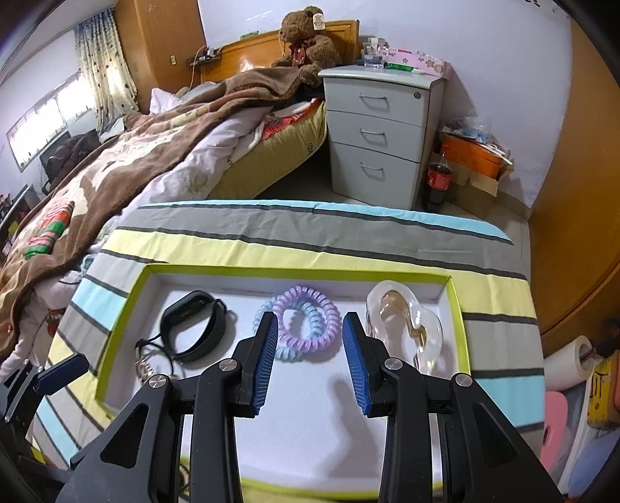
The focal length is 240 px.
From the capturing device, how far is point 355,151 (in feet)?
2.798

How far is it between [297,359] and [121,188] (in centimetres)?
66.9

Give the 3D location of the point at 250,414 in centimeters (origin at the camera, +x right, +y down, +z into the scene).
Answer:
(-1.9, 5.0, 6.4)

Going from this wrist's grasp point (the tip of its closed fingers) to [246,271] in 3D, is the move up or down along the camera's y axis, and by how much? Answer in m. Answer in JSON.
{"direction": "up", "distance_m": 0.027}

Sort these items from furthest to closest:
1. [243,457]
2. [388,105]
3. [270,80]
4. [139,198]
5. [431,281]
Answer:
[270,80]
[388,105]
[139,198]
[431,281]
[243,457]

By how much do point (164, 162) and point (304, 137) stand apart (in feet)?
1.644

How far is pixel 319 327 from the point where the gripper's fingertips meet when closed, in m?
0.042

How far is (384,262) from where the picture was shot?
0.211 metres

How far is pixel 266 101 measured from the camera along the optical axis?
2.373ft

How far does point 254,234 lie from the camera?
9.91 inches

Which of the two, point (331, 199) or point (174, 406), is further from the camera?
point (331, 199)

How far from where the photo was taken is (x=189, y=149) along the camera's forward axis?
1.884 feet

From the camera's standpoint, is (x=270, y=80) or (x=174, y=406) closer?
(x=174, y=406)

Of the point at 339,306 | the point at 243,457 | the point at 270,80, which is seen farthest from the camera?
the point at 270,80

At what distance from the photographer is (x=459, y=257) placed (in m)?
0.204

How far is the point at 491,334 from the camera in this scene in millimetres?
151

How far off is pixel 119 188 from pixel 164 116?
2.681 ft

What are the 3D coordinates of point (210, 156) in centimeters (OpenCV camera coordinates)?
(-26.0, -27.4, 55.2)

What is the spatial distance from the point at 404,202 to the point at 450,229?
738 millimetres

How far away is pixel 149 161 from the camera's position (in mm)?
621

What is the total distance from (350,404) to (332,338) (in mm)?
50

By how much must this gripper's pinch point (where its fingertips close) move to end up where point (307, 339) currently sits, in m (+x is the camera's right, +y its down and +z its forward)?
(-0.002, 0.020, 0.033)

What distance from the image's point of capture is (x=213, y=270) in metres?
0.190

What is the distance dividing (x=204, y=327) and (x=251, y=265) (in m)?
0.075

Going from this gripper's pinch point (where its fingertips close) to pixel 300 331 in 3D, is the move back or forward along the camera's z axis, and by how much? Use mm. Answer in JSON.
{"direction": "forward", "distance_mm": 48}

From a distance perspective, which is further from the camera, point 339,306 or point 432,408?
point 339,306

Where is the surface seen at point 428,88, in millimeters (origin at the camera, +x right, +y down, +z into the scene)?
(363, -517, 513)
